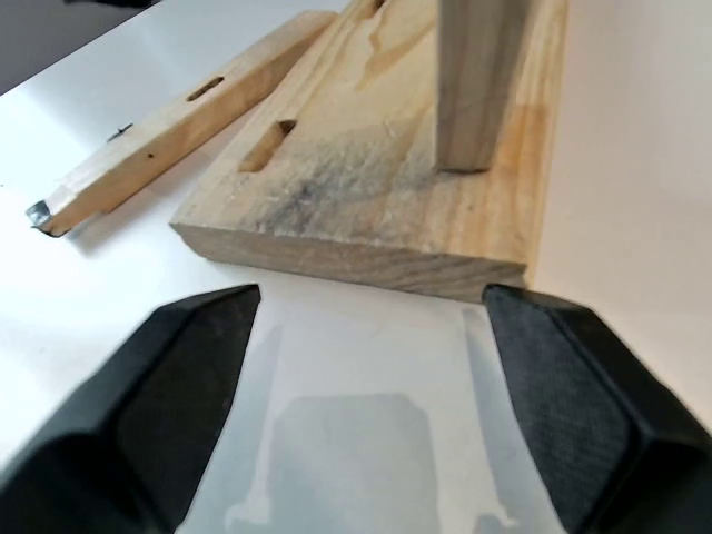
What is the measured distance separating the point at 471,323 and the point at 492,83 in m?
0.069

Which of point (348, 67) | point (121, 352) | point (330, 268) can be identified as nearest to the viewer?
point (121, 352)

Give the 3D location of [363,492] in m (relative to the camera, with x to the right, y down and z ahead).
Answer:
(0.001, 0.058, 0.094)

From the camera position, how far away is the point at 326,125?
15.2 cm

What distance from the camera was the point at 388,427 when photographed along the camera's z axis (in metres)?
0.102

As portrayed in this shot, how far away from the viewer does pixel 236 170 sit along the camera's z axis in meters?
0.149

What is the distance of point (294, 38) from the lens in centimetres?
23.7

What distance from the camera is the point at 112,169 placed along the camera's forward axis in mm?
194

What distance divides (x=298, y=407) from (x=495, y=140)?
10.4 cm

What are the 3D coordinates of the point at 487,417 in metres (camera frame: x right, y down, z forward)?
(0.037, 0.039, 0.098)

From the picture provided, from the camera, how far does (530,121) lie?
0.401ft

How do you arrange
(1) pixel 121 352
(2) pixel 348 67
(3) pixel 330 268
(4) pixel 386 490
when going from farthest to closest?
1. (2) pixel 348 67
2. (3) pixel 330 268
3. (4) pixel 386 490
4. (1) pixel 121 352

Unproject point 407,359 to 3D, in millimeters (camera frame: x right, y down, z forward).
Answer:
(16, 25, 112)

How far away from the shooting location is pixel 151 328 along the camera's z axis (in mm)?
65

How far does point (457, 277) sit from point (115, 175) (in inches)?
7.99

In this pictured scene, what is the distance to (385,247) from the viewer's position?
109 mm

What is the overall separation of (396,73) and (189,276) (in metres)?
0.141

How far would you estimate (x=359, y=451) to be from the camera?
100mm

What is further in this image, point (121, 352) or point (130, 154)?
point (130, 154)

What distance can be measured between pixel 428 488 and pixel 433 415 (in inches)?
0.75

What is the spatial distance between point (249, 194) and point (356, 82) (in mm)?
84

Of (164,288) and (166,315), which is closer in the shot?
(166,315)

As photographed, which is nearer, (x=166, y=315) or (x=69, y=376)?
(x=166, y=315)
